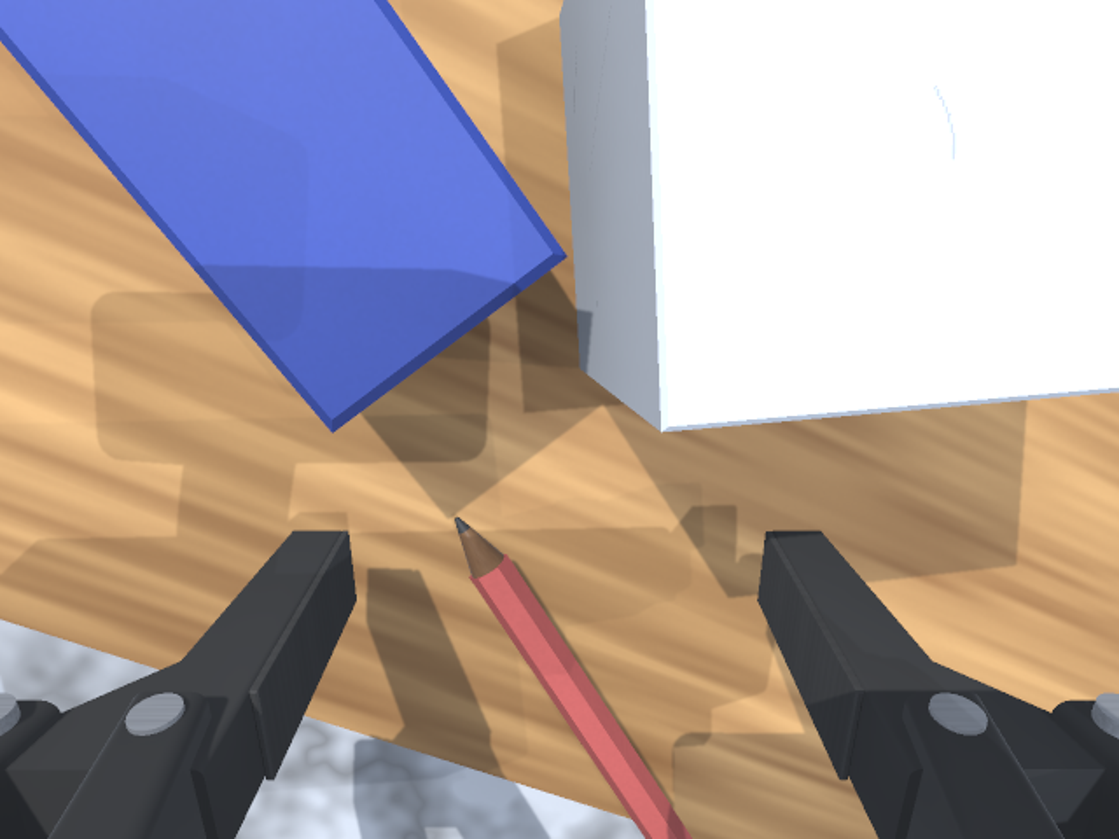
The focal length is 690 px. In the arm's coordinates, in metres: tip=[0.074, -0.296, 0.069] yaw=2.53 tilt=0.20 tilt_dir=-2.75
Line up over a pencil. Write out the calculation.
Pencil: pixel (569, 687)
Going straight down, the gripper lands at: (545, 522)
Offset right in the picture ~ 0.003 m
Offset up in the picture ~ -0.027 m
Picture right, in the arm's axes = (cos(yaw), sin(yaw)) = (cos(2.53), sin(2.53)) = (-0.819, 0.574)
Picture up, in the arm's axes = (-sin(yaw), cos(yaw)) = (-0.574, -0.819)
Move = offset right * picture right + offset up * picture up = 0.003 * (-0.819, 0.574) + (-0.027) * (-0.574, -0.819) = (0.013, 0.024) m
Goal = tip + move = (0.074, -0.296) + (0.013, 0.024) = (0.087, -0.272) m
Length of the move = sqrt(0.013**2 + 0.024**2) = 0.027 m
Lined up already (within 0.02 m)? 0.027 >= 0.02, so no
